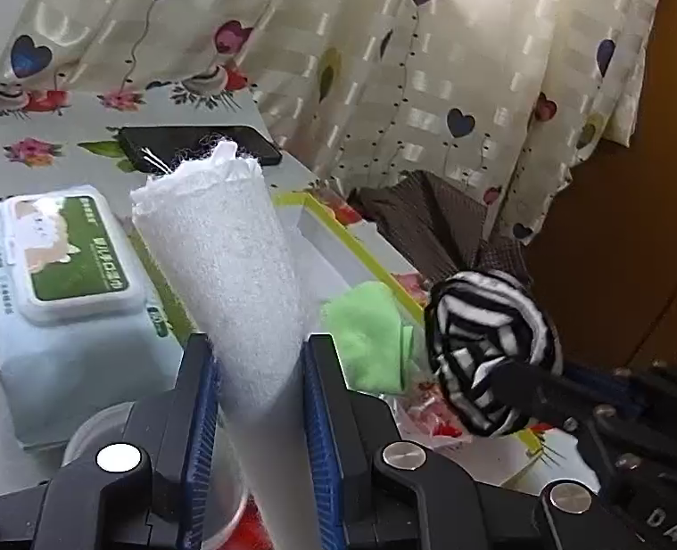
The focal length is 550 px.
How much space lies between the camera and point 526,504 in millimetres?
78

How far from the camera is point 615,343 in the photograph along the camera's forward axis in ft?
3.159

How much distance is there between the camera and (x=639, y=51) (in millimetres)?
811

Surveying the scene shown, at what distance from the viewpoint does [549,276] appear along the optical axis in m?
1.050

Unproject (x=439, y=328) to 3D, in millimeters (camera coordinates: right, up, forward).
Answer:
(44, -24, 236)

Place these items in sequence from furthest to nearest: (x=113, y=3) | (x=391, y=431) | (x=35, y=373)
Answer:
(x=113, y=3) > (x=35, y=373) > (x=391, y=431)

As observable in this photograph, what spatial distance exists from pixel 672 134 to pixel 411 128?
19.10 inches

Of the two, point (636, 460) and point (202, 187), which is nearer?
point (202, 187)

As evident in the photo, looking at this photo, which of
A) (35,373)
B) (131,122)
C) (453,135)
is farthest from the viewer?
(453,135)

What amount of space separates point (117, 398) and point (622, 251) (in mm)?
948

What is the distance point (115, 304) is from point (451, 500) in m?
0.209

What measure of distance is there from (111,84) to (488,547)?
62.6 cm

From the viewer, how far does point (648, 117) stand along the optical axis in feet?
2.790

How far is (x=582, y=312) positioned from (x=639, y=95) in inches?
16.60

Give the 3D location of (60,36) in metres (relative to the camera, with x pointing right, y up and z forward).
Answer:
(-0.285, 0.247, 0.478)

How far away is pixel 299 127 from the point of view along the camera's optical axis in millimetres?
733

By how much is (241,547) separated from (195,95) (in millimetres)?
530

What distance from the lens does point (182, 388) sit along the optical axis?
3.90 inches

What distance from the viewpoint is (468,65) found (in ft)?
2.570

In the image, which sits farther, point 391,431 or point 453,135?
point 453,135

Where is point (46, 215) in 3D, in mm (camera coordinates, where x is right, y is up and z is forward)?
(-158, 30, 267)

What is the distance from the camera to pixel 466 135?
857mm

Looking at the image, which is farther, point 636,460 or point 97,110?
point 97,110
